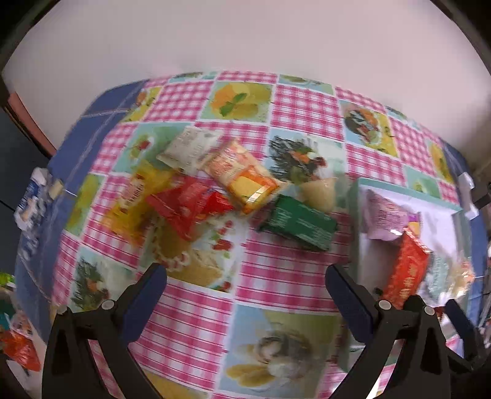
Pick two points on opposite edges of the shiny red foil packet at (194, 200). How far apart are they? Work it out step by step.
True size ≈ 5.8 cm
Opposite edges: (167, 220), (214, 186)
Size in pixels = √((214 - 167)² + (220 - 186)²) = 58 px
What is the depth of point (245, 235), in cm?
20.7
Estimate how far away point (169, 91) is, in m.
0.320
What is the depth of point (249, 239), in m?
0.205
